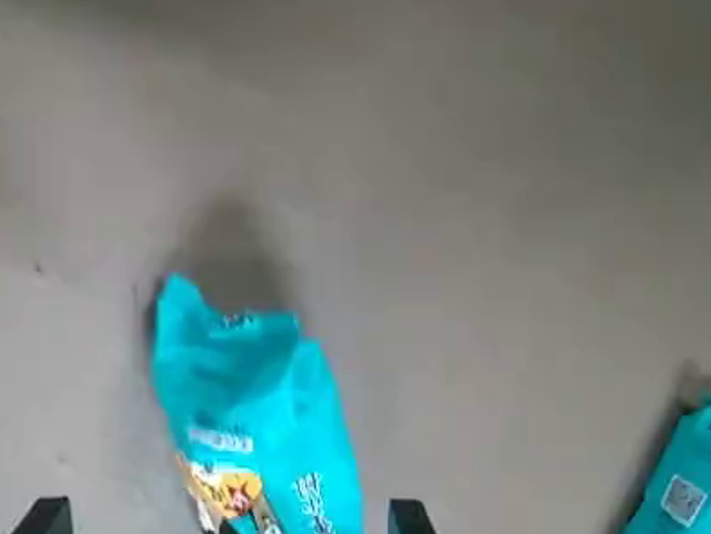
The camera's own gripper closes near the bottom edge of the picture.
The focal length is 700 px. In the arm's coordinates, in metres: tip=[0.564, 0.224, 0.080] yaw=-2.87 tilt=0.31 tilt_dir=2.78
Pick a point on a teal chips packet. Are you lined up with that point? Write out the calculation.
Teal chips packet: pixel (261, 493)
Where the gripper would land: (211, 449)
Offset right in the picture ≈ 0.014 m
Offset up in the picture ≈ -0.016 m
Picture right, in the arm's axes = (cos(yaw), sin(yaw)) = (cos(-2.87), sin(-2.87)) = (-0.963, -0.268)
Picture up, in the arm's axes = (-sin(yaw), cos(yaw)) = (0.268, -0.963)
Move = offset right × picture right + offset up × picture up = 0.014 × (-0.963, -0.268) + (-0.016) × (0.268, -0.963) = (-0.018, 0.012) m
New position = tip + move = (0.564, 0.224) + (-0.018, 0.012) = (0.546, 0.236) m
Distance to move = √((-0.018)² + 0.012²) = 0.022 m
Lined up (within 0.02 m)? 0.022 ≥ 0.02, so no
